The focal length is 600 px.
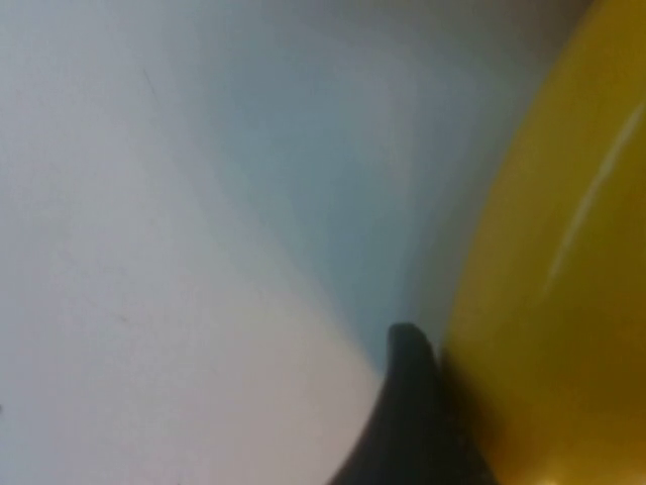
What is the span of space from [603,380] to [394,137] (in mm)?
60

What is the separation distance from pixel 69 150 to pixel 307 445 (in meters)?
0.08

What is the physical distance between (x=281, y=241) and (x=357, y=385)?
36mm

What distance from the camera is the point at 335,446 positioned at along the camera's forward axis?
135mm

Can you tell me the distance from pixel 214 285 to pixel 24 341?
0.147 feet

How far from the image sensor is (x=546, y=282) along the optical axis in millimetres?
88

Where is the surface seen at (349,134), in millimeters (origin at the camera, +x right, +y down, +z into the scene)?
(7, -23, 124)

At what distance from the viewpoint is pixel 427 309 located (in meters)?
0.13

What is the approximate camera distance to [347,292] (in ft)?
0.42

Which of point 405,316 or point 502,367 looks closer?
point 502,367

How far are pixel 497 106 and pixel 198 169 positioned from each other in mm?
62

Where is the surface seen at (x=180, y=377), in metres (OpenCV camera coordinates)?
(-0.030, 0.028, 0.135)

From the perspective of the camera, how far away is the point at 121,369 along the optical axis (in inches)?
5.34

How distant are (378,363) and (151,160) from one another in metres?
0.07

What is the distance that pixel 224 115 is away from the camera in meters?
0.12

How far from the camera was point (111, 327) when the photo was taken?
0.13 meters

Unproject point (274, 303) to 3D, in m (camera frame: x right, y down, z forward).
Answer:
(-0.009, 0.012, 0.131)

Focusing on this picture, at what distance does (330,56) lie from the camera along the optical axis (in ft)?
0.40

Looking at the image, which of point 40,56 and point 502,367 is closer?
point 502,367

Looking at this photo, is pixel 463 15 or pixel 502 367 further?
pixel 463 15

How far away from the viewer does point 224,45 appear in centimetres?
12.3
